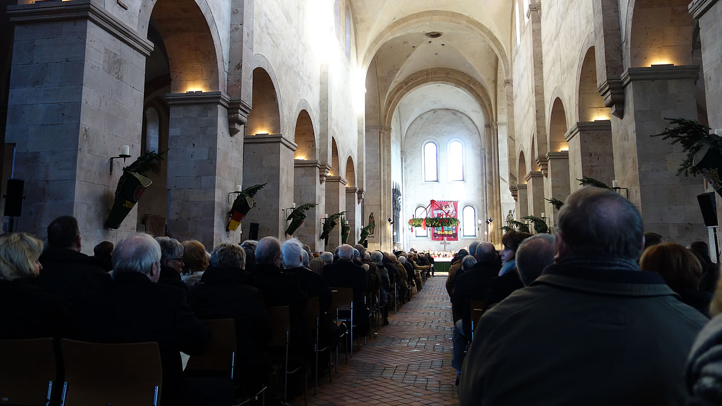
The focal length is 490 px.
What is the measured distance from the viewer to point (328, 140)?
14.7 metres

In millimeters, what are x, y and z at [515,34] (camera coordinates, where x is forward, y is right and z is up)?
(18438, 5775, 6279)

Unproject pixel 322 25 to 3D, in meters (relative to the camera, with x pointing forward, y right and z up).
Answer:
(14.97, -1.17, 5.39)

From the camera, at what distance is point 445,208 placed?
35.4 metres

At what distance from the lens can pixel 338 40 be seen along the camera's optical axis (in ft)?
55.8

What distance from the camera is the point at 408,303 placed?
11.8 m

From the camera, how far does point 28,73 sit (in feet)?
17.6

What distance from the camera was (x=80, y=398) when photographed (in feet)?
7.25

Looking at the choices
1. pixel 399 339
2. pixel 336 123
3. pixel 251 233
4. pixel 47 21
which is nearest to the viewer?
pixel 47 21

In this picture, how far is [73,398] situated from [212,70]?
7.19m

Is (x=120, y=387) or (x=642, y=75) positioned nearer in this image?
(x=120, y=387)

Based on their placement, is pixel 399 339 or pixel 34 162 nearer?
pixel 34 162

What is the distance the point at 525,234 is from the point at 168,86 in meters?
14.2

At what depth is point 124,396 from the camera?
2.17 metres

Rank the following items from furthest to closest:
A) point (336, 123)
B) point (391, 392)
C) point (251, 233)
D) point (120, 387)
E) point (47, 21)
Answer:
point (336, 123) > point (251, 233) > point (47, 21) > point (391, 392) > point (120, 387)

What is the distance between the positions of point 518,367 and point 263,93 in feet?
34.1

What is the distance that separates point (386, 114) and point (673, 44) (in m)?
20.3

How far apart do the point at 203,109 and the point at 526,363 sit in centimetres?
812

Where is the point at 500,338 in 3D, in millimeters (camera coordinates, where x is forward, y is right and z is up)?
(1246, 350, -341)

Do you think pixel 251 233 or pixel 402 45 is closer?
pixel 251 233

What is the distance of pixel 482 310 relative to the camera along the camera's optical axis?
402 cm

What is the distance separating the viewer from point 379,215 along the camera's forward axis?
25.8 metres

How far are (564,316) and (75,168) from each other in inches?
208
